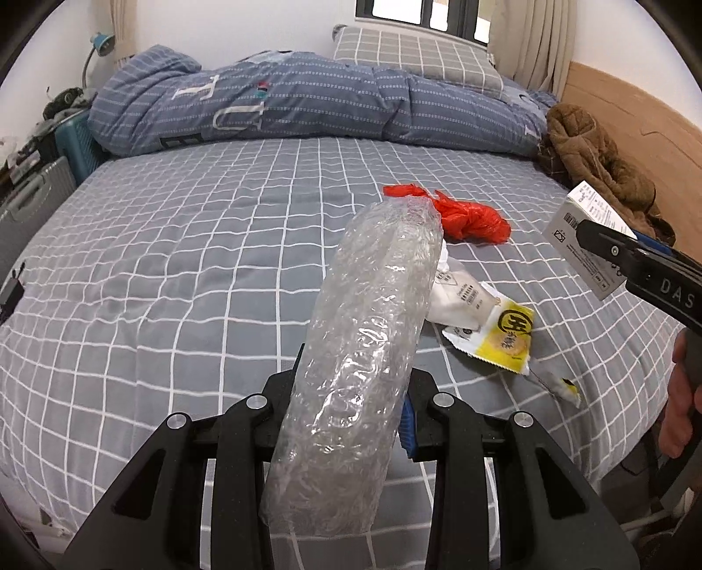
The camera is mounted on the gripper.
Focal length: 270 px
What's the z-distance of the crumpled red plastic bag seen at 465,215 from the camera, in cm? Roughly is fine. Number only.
32
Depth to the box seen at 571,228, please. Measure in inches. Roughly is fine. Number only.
5
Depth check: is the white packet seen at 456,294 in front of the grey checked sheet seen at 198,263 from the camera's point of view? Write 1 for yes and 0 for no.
1
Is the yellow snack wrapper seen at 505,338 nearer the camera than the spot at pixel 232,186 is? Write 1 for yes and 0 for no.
1
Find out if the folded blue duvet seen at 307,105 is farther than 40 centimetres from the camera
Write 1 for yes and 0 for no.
1
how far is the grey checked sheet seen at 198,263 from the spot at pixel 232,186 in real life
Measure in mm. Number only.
227
